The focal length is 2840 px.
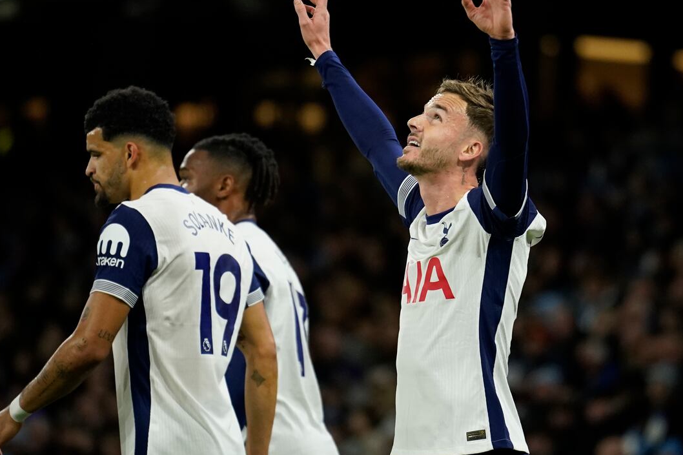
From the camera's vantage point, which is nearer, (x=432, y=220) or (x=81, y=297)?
(x=432, y=220)

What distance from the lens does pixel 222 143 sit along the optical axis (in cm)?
1400

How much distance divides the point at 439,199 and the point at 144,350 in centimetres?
127

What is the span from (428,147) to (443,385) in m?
1.05

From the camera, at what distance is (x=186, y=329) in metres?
10.9

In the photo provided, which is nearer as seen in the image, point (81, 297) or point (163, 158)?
point (163, 158)

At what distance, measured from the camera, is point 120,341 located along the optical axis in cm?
1102

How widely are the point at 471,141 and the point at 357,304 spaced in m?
21.6

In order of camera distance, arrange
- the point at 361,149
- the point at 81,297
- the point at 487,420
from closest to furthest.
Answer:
1. the point at 487,420
2. the point at 361,149
3. the point at 81,297

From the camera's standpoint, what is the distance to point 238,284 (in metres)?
11.4

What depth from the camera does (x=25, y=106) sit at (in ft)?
163

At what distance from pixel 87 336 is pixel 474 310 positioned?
144cm

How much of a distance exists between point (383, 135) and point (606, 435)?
1207 centimetres

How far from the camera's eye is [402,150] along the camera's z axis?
1180cm

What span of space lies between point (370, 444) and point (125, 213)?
603 inches

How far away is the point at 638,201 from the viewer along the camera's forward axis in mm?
29610

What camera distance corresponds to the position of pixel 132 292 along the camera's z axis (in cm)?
1063

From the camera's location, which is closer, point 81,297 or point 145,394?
point 145,394

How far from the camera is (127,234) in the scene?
1076 cm

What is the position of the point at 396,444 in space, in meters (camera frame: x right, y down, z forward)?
(0.20, 0.79, 10.40)

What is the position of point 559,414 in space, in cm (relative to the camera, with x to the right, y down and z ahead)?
(187, 160, 2435)

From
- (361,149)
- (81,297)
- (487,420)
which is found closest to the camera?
(487,420)

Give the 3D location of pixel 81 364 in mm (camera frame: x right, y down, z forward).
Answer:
(-957, 506, 10493)
